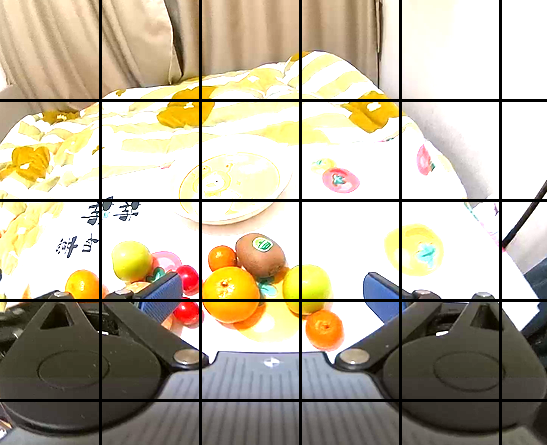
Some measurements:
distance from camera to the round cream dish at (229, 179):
45 centimeters.
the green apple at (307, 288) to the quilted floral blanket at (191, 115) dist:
90 centimeters.
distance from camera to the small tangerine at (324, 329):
26 centimeters.
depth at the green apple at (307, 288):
27 centimeters.
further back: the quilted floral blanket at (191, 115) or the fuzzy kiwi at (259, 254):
The quilted floral blanket.
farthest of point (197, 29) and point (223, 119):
Point (197, 29).
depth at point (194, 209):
41 centimeters.
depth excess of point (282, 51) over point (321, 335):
102 centimeters.
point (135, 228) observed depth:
40 centimeters.
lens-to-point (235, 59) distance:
128 centimeters.
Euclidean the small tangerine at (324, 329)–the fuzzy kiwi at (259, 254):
11 centimeters.
